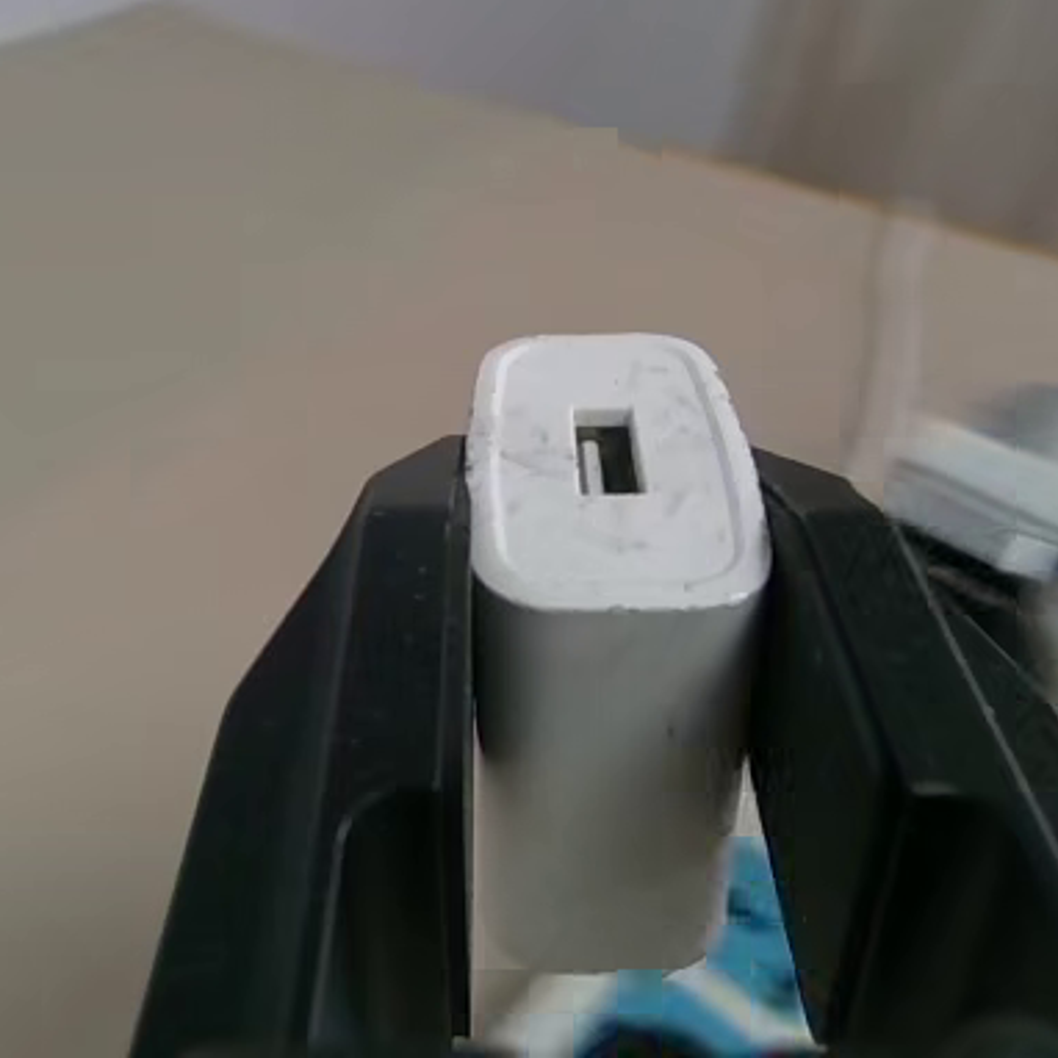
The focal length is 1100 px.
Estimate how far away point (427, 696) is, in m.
0.061
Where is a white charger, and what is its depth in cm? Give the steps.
Location: (610, 469)
Opposite edges: (613, 337), (632, 968)
Size in the image = √((632 − 613)² + (968 − 337)²) = 631 px
True size ≈ 5.5 cm
Distance from the camera = focal length × true size / size in the image = 1100 × 5.5 / 631 = 9.6 cm
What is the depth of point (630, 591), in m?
0.073
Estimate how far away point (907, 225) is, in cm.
71.6
